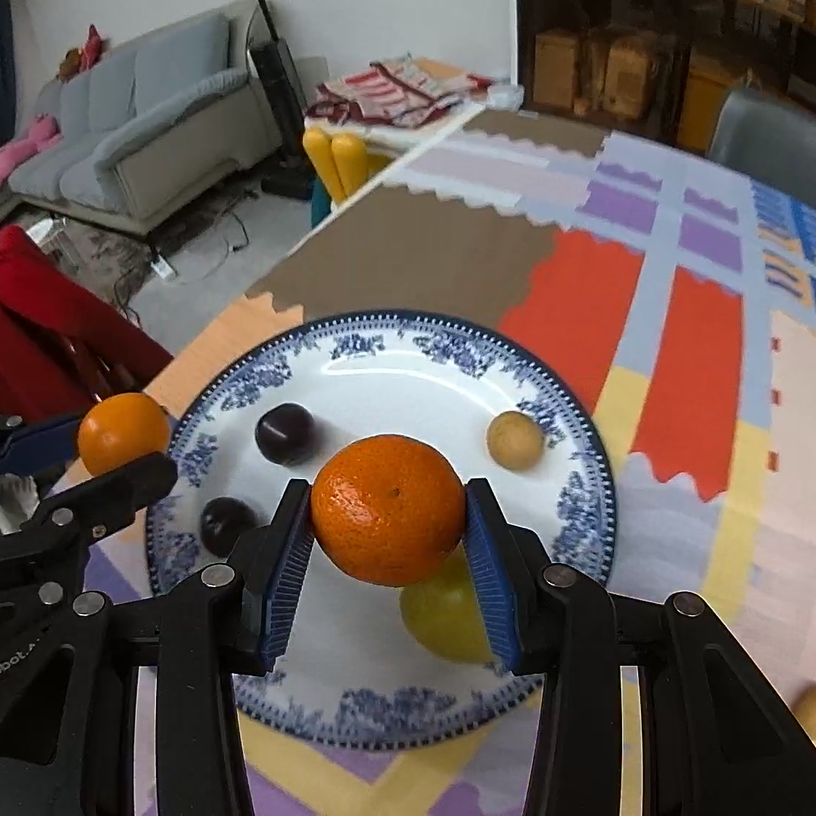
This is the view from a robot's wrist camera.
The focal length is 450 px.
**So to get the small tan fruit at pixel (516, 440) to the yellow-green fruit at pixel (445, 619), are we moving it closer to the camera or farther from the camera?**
closer

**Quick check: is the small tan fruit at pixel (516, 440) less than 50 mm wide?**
yes

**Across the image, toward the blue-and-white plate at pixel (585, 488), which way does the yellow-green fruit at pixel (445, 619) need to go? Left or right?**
right

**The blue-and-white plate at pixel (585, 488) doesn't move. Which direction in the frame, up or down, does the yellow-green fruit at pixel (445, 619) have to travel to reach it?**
up

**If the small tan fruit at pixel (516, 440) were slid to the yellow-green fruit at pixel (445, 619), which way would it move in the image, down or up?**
down

